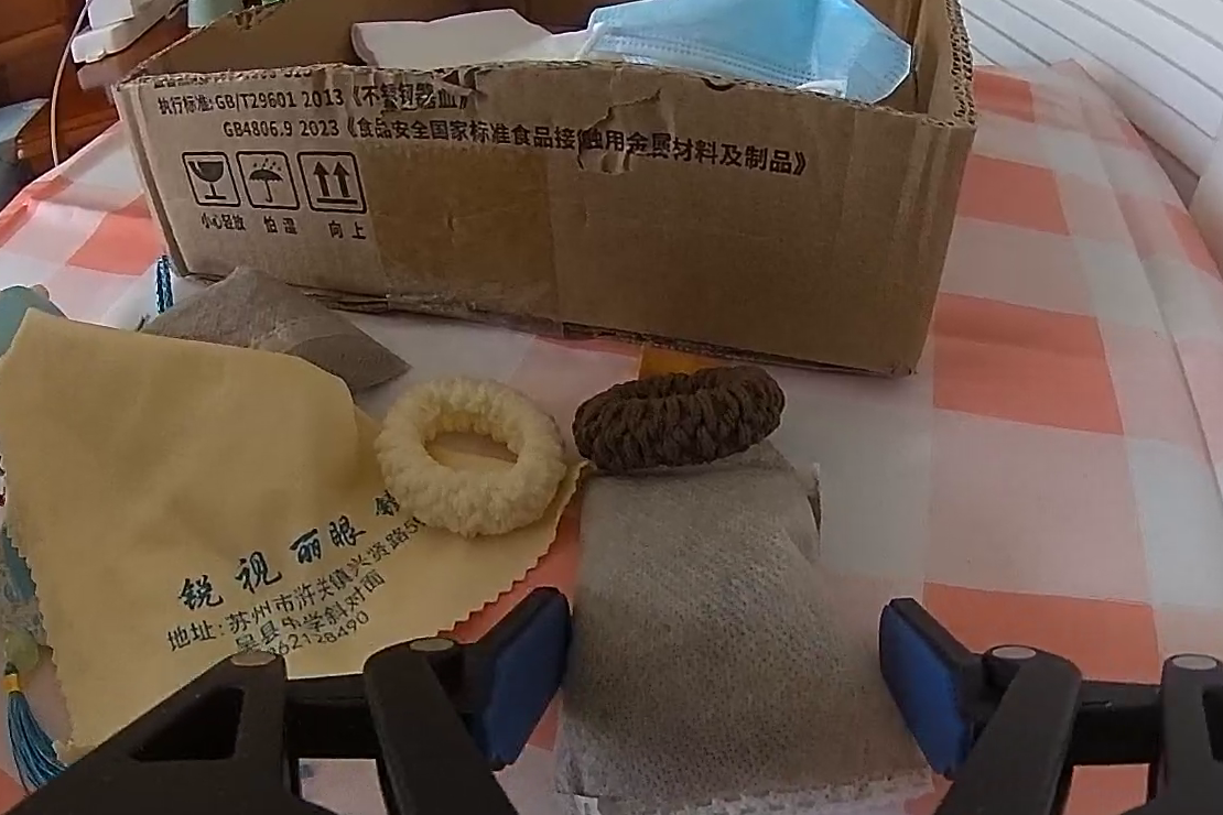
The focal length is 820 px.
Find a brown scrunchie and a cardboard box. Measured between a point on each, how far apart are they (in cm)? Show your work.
Brown scrunchie: at (679, 411), depth ~ 17.2 cm
Cardboard box: at (646, 240), depth ~ 20.0 cm
Gap in the image plane ~ 4.4 cm
Depth gap = 20.0 - 17.2 = 2.8 cm
Straight-line distance = sqrt(gap in the image plane**2 + depth gap**2) = sqrt(4.4**2 + 2.8**2) = 5.2 cm
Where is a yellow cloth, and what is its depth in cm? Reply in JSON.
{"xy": [193, 482], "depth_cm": 15.5}
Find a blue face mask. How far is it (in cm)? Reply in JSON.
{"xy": [767, 32], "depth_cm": 30.0}
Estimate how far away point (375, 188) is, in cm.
20.1
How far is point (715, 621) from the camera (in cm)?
13.3
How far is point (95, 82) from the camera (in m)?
0.538
